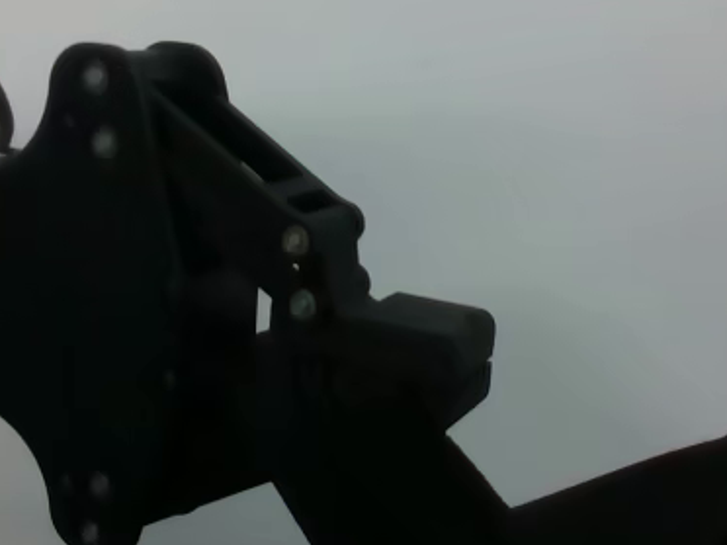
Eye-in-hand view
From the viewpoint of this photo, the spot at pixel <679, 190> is 46.3cm away.
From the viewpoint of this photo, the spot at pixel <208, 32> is 49.1cm away.
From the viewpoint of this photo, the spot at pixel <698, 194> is 46.2cm away.
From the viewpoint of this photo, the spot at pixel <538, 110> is 48.1cm away.
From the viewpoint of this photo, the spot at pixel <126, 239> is 20.2cm away.
